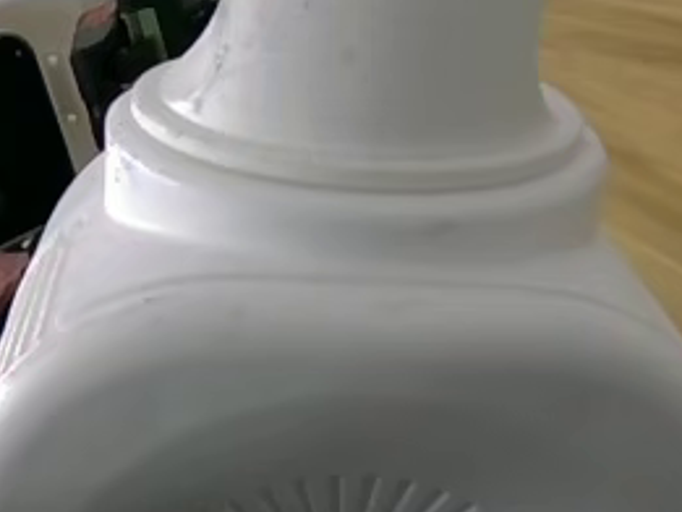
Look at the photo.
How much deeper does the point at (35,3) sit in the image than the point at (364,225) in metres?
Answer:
0.124 m
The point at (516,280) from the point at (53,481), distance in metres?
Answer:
0.032 m
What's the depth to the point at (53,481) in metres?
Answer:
0.063 m
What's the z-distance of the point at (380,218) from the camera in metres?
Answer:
0.066 m
